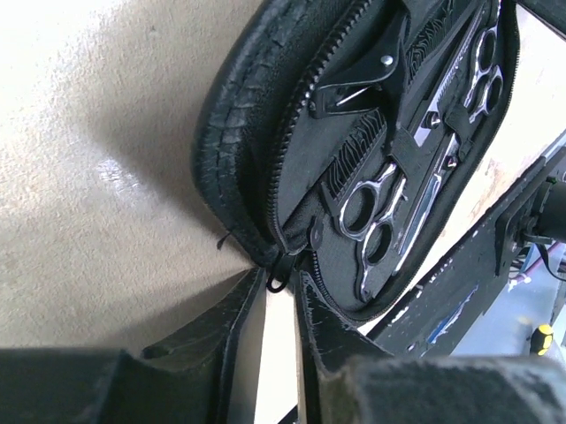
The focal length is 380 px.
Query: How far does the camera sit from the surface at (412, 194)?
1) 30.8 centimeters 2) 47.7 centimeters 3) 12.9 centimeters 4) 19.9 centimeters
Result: 4
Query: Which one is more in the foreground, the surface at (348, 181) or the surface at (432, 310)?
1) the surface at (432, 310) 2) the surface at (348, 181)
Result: 2
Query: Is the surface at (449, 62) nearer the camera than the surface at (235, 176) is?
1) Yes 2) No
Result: 2
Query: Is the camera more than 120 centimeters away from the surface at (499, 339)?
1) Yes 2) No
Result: 2
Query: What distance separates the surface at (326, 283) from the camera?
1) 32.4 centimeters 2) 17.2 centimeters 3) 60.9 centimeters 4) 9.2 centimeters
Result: 2
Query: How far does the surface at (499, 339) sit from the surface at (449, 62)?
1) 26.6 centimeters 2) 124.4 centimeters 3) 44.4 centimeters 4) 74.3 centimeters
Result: 3
